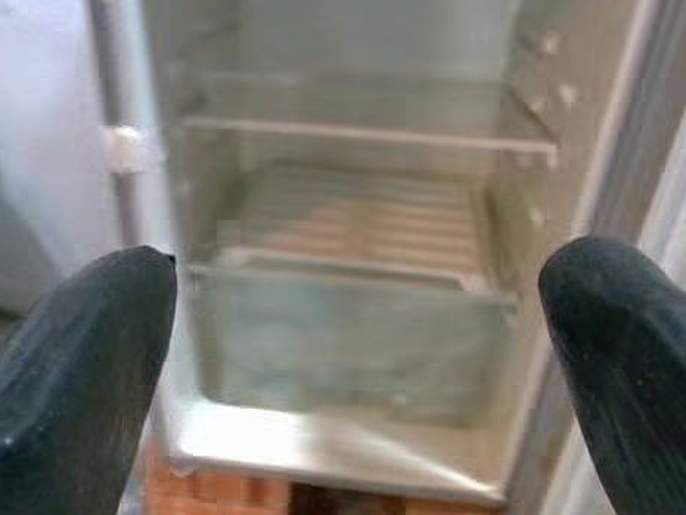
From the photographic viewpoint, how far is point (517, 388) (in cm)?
63.7

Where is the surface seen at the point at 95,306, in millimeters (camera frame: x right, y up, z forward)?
(-30, -6, 72)

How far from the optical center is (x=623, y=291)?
0.080m

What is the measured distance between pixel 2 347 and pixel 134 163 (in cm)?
45.9

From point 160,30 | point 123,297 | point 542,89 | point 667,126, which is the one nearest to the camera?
point 123,297

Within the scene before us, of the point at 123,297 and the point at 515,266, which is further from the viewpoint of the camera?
the point at 515,266

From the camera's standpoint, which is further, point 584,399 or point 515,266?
point 515,266

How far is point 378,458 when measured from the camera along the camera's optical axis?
716 mm

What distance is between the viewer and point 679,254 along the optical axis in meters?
0.406

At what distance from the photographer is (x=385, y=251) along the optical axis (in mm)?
663

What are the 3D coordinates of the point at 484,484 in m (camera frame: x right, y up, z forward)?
(0.158, -0.255, 0.686)

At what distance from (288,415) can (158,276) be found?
0.690 meters

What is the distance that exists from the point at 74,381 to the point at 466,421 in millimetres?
731

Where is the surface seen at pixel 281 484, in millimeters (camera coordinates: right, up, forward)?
(-76, -278, 736)

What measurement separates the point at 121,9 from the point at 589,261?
1.450ft

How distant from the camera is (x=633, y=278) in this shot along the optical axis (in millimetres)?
82

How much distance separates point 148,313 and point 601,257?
68 millimetres

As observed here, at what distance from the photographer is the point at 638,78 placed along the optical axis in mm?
379

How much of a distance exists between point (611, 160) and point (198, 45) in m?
0.398

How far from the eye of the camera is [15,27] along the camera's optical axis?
2.899 ft

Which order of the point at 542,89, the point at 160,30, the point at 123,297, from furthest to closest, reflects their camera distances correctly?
the point at 542,89, the point at 160,30, the point at 123,297

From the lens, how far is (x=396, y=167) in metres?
0.844

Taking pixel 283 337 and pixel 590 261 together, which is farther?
pixel 283 337
